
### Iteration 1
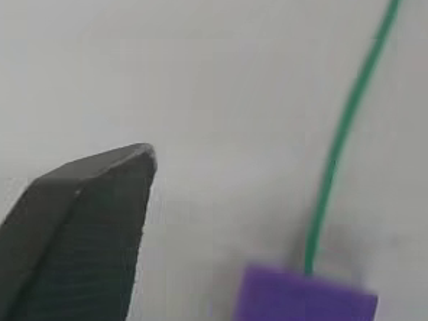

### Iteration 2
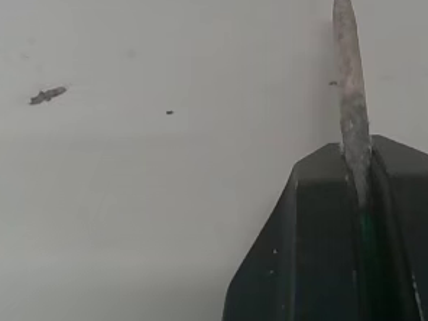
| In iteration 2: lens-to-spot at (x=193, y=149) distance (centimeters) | 11 |
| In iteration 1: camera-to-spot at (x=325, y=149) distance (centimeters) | 14 |
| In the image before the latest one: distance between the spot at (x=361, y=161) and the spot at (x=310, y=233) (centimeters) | 2 |
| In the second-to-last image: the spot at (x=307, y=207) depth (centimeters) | 14 |
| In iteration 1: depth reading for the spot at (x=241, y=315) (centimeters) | 12 |
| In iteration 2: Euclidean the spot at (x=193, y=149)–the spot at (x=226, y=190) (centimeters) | 1 |
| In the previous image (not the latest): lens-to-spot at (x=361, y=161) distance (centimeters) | 14 |
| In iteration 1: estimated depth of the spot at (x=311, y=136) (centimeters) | 14 |
